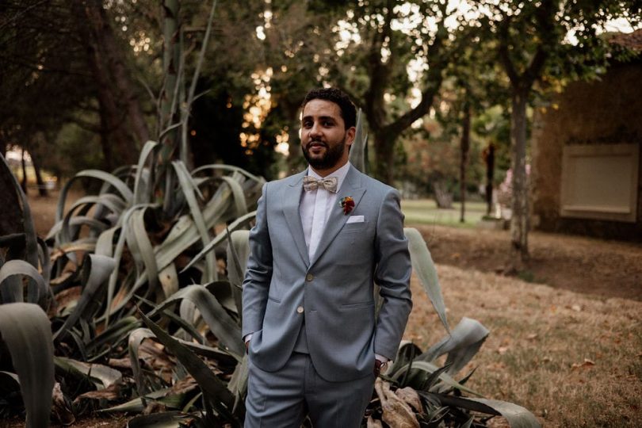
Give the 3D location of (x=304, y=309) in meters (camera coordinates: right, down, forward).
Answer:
(-0.05, 0.32, 1.92)

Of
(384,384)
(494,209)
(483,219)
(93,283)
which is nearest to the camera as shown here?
(384,384)

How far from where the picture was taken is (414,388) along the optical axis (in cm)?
297

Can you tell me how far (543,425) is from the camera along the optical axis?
3172mm

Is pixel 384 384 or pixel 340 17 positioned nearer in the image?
pixel 384 384

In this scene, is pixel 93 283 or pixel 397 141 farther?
pixel 397 141

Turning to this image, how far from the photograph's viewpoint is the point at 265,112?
15.1m

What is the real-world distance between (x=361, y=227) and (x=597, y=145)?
1063 centimetres

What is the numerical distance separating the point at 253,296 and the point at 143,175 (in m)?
2.95

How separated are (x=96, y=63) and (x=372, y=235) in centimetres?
706

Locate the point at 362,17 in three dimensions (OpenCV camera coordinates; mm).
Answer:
(606, -2866, 8297)

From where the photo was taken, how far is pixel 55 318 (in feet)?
11.5

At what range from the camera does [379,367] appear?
1910 millimetres

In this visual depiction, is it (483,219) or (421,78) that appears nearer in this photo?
(421,78)

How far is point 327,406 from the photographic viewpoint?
1897 millimetres

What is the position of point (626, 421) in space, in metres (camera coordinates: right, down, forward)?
(1.71, 1.16, 3.18)

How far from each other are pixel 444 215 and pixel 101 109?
16803mm

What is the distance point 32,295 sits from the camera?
3125 mm

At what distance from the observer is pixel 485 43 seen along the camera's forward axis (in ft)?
30.3

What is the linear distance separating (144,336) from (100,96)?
663 cm

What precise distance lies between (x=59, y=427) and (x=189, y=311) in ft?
3.25

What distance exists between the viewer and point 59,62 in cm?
868

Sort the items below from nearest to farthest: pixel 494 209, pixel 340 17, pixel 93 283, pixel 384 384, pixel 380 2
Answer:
pixel 384 384
pixel 93 283
pixel 380 2
pixel 340 17
pixel 494 209
